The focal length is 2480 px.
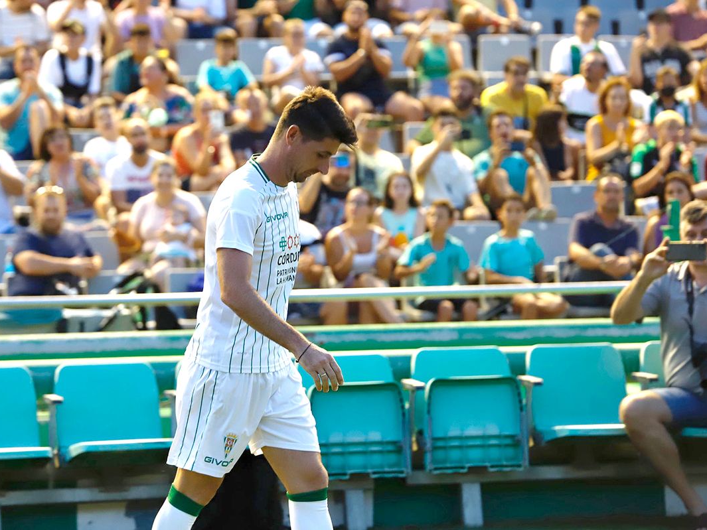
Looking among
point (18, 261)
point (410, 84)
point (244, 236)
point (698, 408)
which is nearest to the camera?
point (244, 236)

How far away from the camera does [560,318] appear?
15.5 metres

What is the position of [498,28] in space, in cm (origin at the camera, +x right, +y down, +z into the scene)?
(141, -231, 2418)

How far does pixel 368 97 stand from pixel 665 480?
956 cm

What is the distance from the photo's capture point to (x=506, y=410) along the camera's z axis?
1245 centimetres

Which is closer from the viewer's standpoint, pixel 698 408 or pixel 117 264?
pixel 698 408

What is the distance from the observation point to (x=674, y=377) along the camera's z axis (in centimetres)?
1247

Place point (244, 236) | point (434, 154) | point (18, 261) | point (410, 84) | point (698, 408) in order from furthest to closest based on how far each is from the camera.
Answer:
1. point (410, 84)
2. point (434, 154)
3. point (18, 261)
4. point (698, 408)
5. point (244, 236)

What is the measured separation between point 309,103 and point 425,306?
304 inches

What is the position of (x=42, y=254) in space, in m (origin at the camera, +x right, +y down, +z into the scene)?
(-1.87, -0.06, 14.87)

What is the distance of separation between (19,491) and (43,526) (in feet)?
0.92

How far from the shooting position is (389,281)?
16.0m

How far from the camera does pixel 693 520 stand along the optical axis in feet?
39.7

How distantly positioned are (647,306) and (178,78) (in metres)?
9.30

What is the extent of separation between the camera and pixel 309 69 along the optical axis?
2101cm

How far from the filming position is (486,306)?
1585 centimetres

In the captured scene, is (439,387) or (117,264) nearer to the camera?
(439,387)

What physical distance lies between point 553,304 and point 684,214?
2.96 meters

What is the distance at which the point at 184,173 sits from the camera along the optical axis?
61.2ft

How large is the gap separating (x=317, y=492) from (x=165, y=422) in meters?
4.45

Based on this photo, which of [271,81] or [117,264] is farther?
[271,81]

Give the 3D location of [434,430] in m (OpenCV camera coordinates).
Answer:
(0.40, 0.83, 12.33)

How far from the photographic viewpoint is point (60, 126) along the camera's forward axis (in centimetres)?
1781
